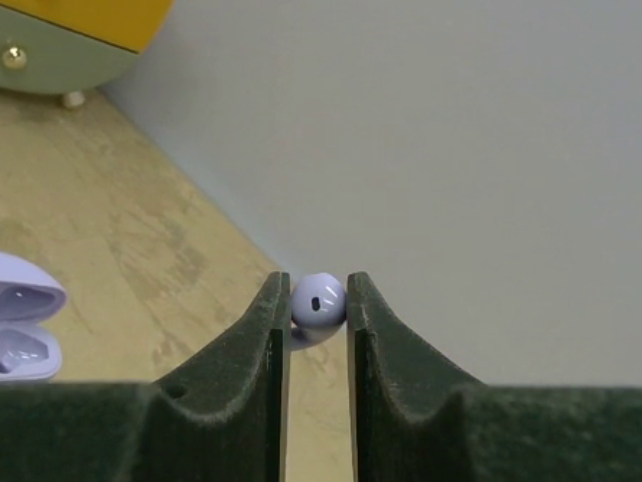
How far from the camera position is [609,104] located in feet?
1.605

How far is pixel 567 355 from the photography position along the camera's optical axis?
1.847 ft

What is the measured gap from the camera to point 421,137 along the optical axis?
0.558 meters

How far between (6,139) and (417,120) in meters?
0.380

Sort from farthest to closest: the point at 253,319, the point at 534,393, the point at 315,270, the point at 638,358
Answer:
the point at 315,270 > the point at 638,358 > the point at 253,319 > the point at 534,393

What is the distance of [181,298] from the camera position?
499 millimetres

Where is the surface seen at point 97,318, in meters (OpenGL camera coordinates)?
(-0.168, -0.058, -0.428)

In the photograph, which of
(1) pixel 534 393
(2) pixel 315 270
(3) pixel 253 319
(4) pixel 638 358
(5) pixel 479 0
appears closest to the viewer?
(1) pixel 534 393

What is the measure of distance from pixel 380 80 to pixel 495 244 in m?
0.199

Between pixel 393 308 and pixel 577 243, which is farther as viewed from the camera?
pixel 393 308

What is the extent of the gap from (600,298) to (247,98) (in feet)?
1.356

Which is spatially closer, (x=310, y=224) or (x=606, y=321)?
(x=606, y=321)

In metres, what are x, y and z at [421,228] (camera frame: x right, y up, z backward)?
(0.104, 0.013, -0.583)

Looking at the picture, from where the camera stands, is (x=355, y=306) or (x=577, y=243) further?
(x=577, y=243)

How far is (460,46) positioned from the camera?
0.521 m

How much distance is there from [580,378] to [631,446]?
59.8 centimetres

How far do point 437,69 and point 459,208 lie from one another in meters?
0.136

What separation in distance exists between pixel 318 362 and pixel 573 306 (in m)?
0.254

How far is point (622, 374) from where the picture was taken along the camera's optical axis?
1.800 feet

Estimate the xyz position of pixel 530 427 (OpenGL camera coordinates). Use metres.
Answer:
(0.012, -0.011, -0.033)

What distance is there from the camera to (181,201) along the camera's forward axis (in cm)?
60.0

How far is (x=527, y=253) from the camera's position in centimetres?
55.1

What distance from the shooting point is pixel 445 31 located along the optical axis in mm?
522
